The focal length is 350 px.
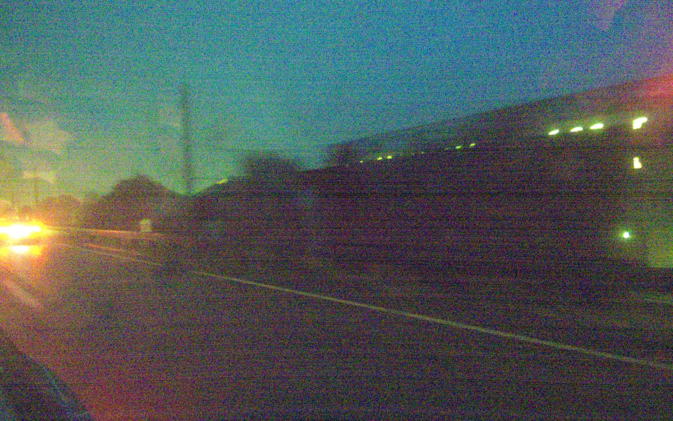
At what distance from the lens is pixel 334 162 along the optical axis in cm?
790

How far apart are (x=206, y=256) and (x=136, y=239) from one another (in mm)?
5203

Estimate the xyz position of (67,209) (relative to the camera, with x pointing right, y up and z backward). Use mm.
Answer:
(-19996, -15, -26527)

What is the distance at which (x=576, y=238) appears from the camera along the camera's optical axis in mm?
5017

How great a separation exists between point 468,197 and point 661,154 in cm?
246

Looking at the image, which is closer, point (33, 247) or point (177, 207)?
point (177, 207)

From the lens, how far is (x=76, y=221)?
25062 mm

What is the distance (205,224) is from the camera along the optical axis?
43.0 feet

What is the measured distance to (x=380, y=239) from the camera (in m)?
7.20

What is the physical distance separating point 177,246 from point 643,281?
14.6m

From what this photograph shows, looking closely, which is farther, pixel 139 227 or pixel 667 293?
pixel 139 227

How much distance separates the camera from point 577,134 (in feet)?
16.3

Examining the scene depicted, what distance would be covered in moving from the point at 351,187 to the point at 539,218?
370cm

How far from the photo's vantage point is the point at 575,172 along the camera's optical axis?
16.4 feet

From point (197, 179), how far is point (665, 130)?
820 inches

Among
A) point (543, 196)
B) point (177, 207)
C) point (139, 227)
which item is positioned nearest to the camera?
point (543, 196)

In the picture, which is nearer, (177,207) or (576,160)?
(576,160)

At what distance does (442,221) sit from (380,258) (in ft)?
4.36

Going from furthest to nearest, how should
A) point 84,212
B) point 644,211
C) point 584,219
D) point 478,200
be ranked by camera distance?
point 84,212, point 478,200, point 584,219, point 644,211

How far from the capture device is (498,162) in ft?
18.8

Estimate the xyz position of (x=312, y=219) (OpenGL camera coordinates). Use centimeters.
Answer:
(-45, -24, -844)

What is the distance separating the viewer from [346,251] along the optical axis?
729cm

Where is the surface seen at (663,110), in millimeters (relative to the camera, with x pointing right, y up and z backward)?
(4223, 1220, -4443)
